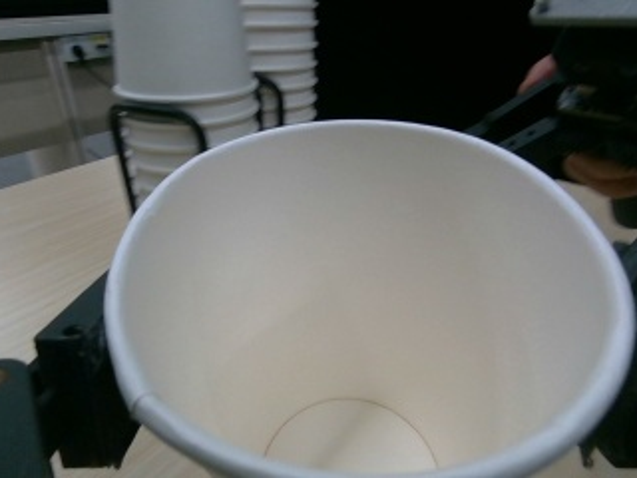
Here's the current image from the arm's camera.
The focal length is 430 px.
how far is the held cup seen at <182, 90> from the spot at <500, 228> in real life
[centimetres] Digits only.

20.5

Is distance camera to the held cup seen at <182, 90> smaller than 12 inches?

Yes.

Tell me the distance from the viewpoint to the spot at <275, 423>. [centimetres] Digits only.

13.5

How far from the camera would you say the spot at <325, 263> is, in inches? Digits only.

4.7

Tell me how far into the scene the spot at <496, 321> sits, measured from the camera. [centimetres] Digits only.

9.3

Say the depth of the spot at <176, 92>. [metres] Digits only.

0.239

